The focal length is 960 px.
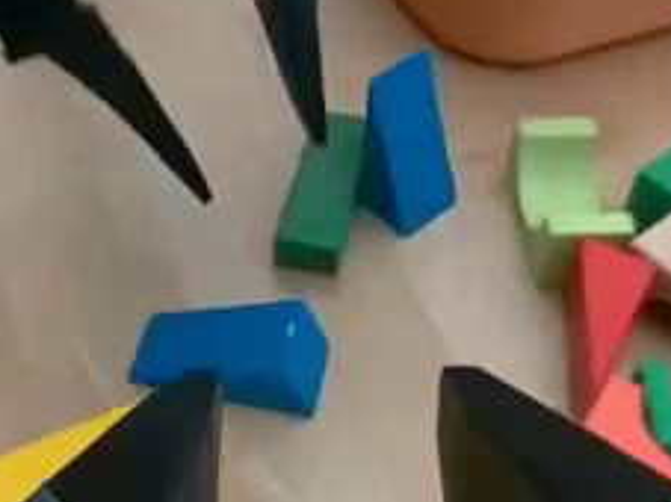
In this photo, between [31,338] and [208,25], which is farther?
[208,25]

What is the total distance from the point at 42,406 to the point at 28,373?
0.01 metres

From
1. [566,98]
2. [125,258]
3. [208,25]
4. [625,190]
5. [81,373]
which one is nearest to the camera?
[81,373]

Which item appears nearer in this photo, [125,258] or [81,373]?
[81,373]

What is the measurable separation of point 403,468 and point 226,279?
3.86 inches

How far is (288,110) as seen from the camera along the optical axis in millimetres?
420

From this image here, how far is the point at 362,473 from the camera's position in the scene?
0.30 m

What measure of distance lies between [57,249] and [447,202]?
15.3 centimetres

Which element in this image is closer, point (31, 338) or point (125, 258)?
point (31, 338)

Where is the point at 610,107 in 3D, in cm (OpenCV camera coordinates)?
(11.8, -6.2, 42.6)

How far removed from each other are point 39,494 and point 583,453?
45mm

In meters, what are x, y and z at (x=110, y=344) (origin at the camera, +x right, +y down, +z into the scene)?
(-0.080, 0.033, 0.333)

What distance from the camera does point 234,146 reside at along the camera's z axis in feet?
1.32

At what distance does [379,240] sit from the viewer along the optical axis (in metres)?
0.37

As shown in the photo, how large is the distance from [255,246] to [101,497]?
29.7cm

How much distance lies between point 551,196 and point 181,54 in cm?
18.5

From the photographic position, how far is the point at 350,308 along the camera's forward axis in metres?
0.35

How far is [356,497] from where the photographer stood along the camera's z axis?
11.73 inches

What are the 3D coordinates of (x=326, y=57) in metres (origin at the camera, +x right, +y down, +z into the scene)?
(-0.005, -0.091, 0.447)

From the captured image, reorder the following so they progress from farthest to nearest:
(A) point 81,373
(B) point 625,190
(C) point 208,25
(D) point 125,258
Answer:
1. (C) point 208,25
2. (B) point 625,190
3. (D) point 125,258
4. (A) point 81,373

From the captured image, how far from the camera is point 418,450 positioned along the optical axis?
31.0cm

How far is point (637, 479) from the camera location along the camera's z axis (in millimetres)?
78

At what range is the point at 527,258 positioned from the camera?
0.36 meters
